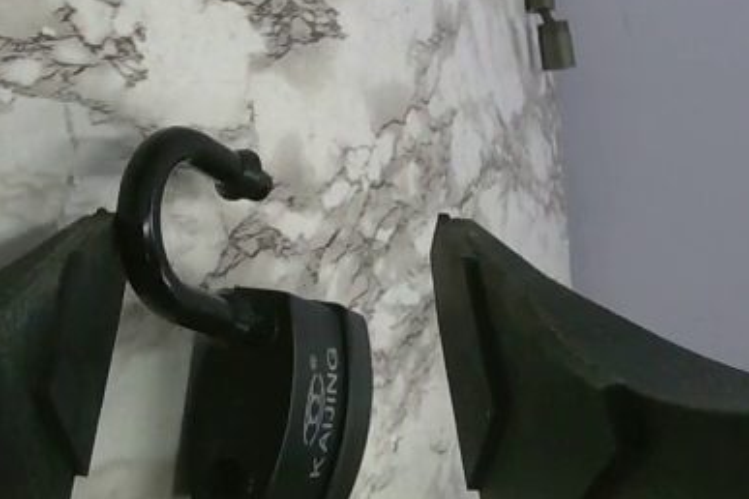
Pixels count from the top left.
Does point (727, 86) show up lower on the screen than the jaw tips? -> no
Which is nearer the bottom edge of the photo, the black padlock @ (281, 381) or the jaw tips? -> the black padlock @ (281, 381)
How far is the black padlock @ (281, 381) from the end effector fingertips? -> approx. 4.5 cm
